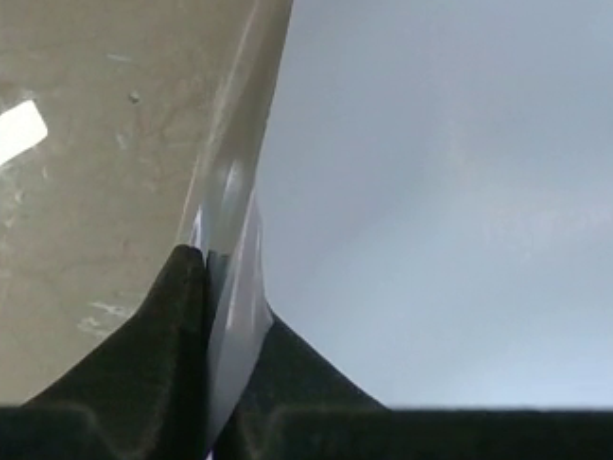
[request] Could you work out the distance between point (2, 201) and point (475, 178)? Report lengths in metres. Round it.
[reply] Looks like 0.15 m.
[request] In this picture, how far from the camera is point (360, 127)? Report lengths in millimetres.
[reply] About 251 mm.
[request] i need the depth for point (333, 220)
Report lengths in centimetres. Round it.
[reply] It's 26 cm away.
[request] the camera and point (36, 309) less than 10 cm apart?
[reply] no
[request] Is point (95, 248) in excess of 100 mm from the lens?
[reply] yes
